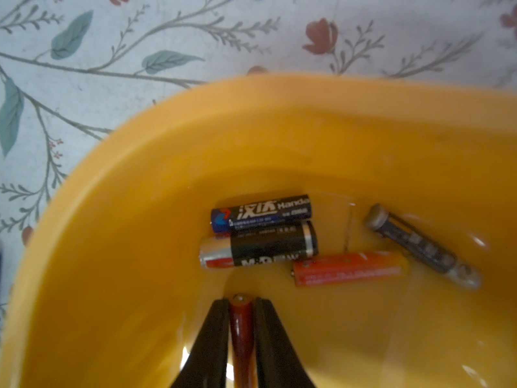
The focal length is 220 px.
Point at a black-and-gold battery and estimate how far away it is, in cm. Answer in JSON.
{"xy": [259, 243], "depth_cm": 9.0}
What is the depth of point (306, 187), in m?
0.10
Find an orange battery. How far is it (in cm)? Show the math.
Pixel: (349, 268)
Edges: (293, 274), (403, 261)
Apparent size = sqrt((403 - 293)^2 + (274 - 261)^2) = 111 px
Actual size: about 4.5 cm
Depth = focal length * actual size / apparent size = 220 * 4.5 / 111 = 8.9 cm
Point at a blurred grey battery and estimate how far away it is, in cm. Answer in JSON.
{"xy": [423, 248], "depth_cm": 8.7}
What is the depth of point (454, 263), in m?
0.09
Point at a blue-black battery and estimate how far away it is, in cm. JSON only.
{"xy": [260, 212], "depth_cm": 9.2}
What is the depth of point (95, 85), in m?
0.12
